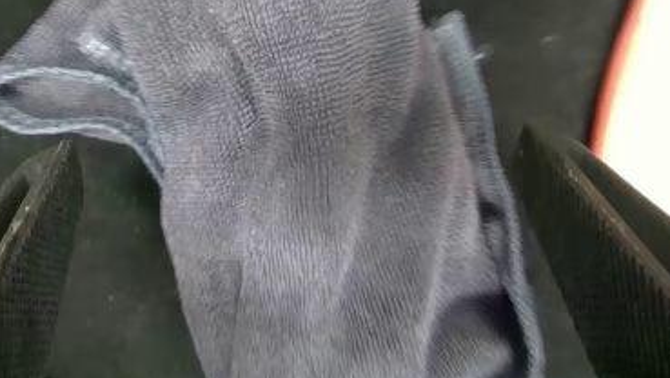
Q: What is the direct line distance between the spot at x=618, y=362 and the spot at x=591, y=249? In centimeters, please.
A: ~1.8 centimeters.
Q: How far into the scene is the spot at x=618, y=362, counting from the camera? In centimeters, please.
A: ~9.7 centimeters.
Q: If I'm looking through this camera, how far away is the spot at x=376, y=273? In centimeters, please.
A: ~13.7 centimeters.
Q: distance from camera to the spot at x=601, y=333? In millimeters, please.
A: ~101 millimeters.
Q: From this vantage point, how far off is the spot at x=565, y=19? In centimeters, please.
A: ~18.0 centimeters.
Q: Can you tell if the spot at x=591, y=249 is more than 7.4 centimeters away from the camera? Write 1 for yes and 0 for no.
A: 1
